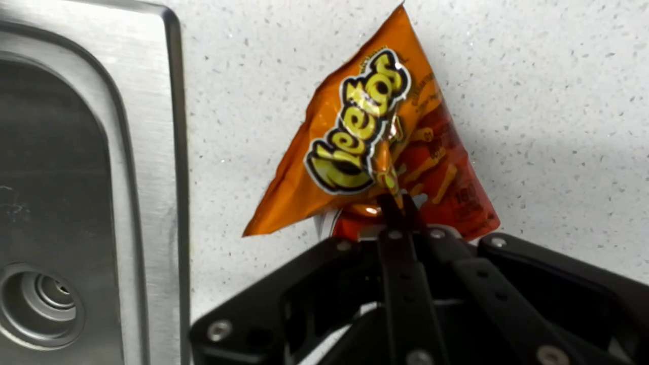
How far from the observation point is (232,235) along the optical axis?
23.8 cm

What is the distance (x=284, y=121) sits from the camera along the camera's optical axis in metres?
0.214

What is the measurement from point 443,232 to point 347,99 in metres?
0.061

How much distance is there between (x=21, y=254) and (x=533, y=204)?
49.5cm

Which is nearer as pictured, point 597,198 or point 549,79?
point 549,79

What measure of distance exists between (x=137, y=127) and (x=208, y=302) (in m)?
0.125

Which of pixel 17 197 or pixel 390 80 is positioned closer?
pixel 390 80

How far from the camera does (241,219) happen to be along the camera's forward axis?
23.4 cm

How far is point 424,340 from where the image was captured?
0.073 metres

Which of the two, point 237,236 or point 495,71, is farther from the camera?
point 237,236

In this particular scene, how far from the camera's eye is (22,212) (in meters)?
0.381

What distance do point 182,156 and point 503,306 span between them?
19.2cm

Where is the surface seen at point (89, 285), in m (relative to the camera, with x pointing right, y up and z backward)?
(-0.262, -0.118, -0.407)

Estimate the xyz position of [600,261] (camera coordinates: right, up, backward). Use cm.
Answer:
(17.4, -5.3, -23.6)

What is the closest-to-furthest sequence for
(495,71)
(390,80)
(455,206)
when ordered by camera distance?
(390,80) → (455,206) → (495,71)

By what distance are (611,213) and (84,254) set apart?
468 millimetres

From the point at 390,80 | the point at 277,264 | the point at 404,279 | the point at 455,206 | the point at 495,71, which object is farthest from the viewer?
the point at 277,264

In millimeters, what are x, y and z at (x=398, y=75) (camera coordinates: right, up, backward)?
(27, 39, -140)

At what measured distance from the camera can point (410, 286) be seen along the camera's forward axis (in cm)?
9.1

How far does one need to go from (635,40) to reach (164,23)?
249 mm

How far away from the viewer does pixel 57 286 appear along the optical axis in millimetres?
433

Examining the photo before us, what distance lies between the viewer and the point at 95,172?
239mm

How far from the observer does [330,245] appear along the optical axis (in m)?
0.122
